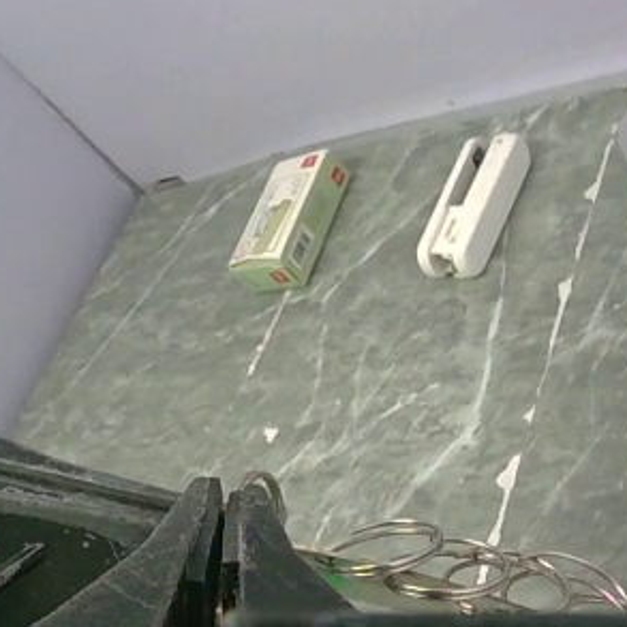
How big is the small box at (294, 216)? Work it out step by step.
Real size ≈ 12.0 cm
Edge pixels: (260, 290), (325, 150)
Apparent size = √((325 - 260)² + (290 - 150)²) = 154 px
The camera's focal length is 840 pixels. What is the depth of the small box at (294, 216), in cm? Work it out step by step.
Depth = focal length · real size / apparent size = 840 · 12.0 / 154 = 65.5 cm
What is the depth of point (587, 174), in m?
0.518
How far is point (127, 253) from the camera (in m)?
0.840
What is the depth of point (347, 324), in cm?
58.0
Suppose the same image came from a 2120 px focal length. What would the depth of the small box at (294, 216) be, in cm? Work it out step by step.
Depth = focal length · real size / apparent size = 2120 · 12.0 / 154 = 165.2 cm
